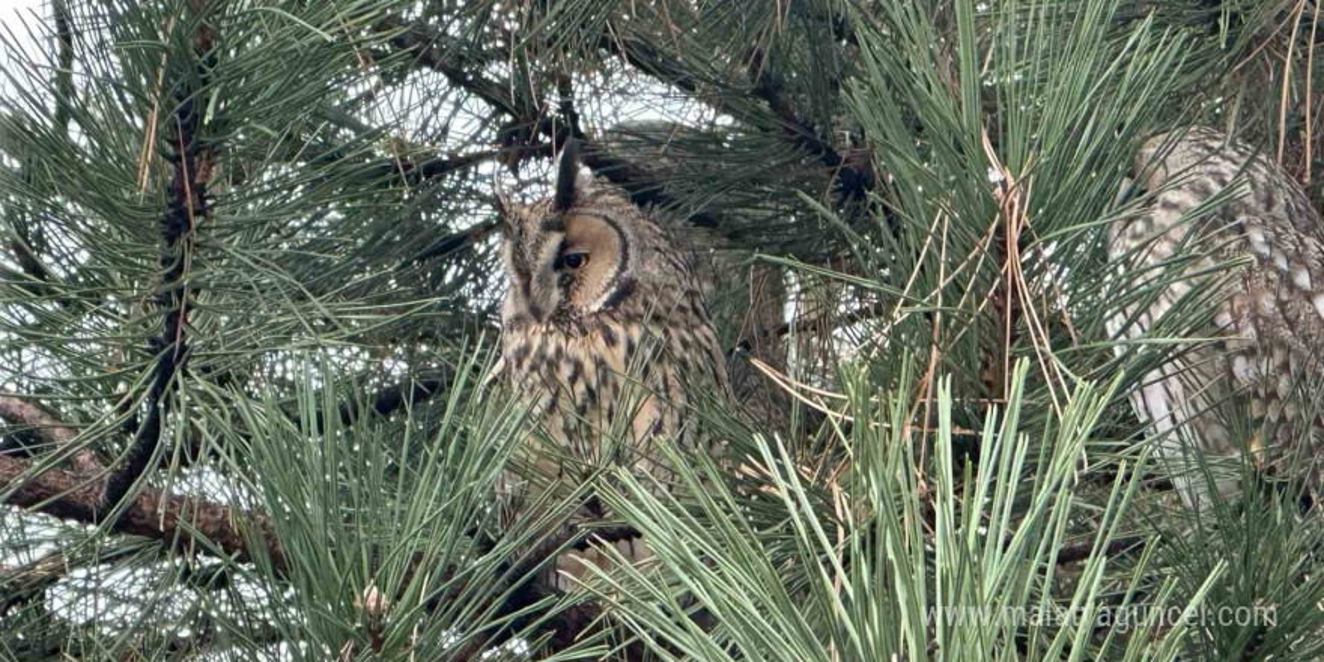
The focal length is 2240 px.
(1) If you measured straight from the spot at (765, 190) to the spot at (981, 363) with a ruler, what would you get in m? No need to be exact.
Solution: about 0.5 m
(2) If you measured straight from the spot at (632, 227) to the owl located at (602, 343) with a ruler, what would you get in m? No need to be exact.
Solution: about 0.1 m
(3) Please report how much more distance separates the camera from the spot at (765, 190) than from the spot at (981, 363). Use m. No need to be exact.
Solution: about 0.4 m
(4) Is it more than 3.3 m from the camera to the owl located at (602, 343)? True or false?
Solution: false
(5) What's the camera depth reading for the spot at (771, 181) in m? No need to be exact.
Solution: about 1.4 m
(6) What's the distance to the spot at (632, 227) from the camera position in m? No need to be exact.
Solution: about 1.5 m
